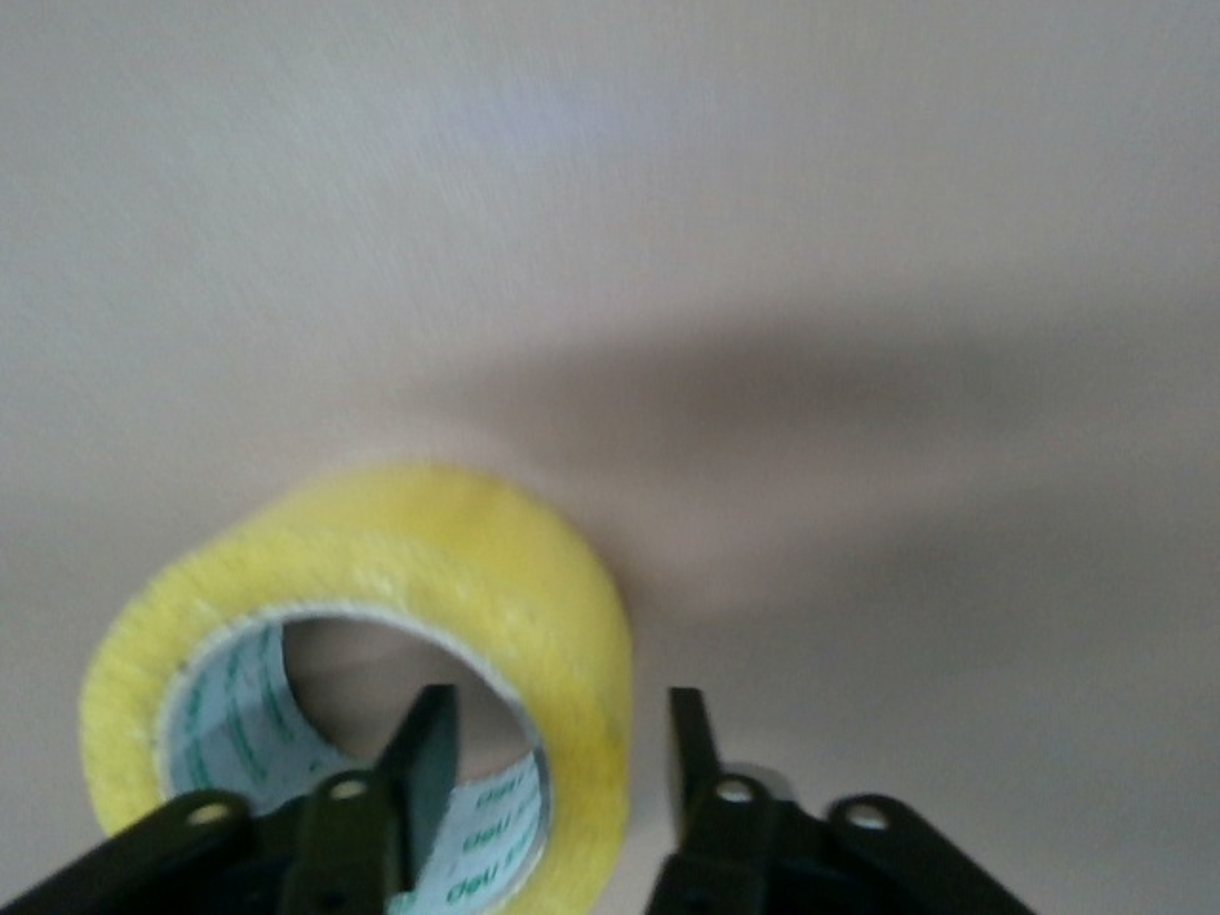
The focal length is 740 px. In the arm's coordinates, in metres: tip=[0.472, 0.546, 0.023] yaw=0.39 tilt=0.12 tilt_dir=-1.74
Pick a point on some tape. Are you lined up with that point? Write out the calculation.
Tape: pixel (429, 551)
Where the gripper would land: (566, 728)
Error right in the image ~ -0.020 m
Error up in the image ~ 0.051 m
Image right, in the arm's axes = (cos(yaw), sin(yaw)) = (cos(0.39), sin(0.39)) = (0.925, 0.380)
Image up, in the arm's axes = (-sin(yaw), cos(yaw)) = (-0.380, 0.925)
Move = error right * image right + error up * image up = -0.020 * (0.925, 0.380) + 0.051 * (-0.380, 0.925) = (-0.038, 0.040) m
Goal = tip + move = (0.472, 0.546) + (-0.038, 0.040) = (0.434, 0.586) m
Distance to move = sqrt((-0.038)**2 + 0.040**2) = 0.055 m
Lined up (within 0.02 m)? 0.055 >= 0.02, so no
